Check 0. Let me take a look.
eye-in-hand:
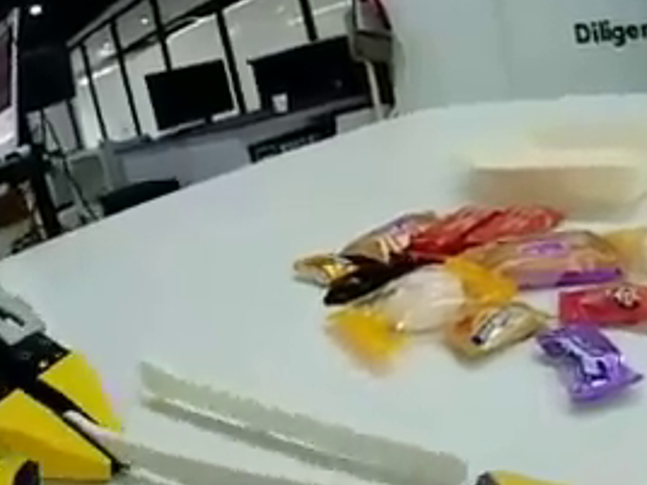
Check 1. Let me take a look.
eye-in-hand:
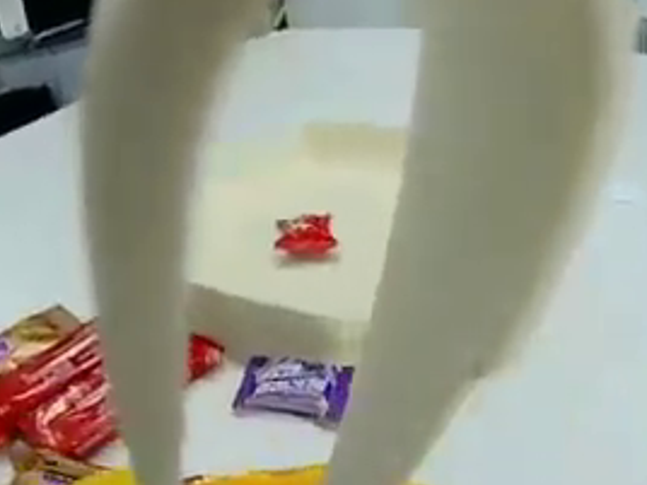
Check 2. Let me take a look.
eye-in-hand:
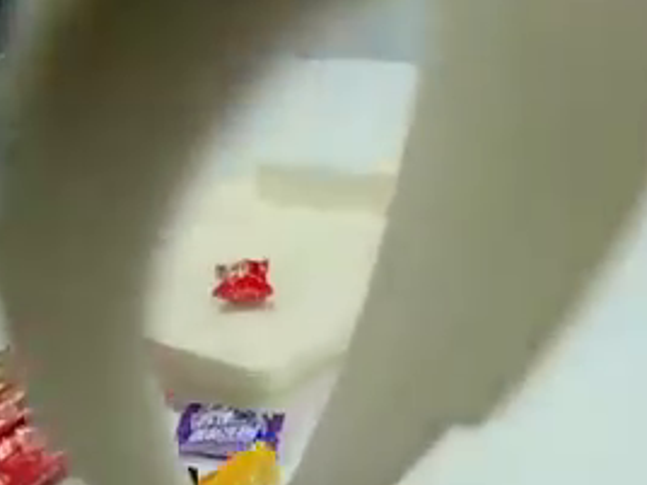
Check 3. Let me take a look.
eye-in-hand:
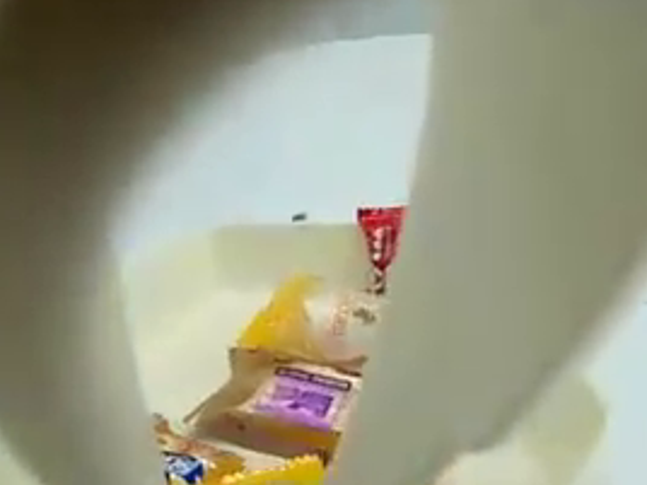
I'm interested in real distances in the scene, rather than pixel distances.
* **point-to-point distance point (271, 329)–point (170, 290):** 0.072 metres.
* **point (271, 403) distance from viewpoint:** 0.170 metres.
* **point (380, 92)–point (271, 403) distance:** 0.436 metres.
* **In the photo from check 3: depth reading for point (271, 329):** 0.205 metres.
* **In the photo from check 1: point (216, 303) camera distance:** 0.215 metres.
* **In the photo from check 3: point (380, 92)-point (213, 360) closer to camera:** Point (213, 360).
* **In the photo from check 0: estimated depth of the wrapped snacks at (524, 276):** 0.231 metres.
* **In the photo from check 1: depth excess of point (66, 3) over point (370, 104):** 1.766 metres.
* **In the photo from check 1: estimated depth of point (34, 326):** 0.217 metres.
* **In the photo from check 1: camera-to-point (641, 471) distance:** 0.145 metres.
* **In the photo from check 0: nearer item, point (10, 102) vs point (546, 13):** Point (10, 102).
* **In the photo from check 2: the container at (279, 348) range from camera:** 0.233 metres.
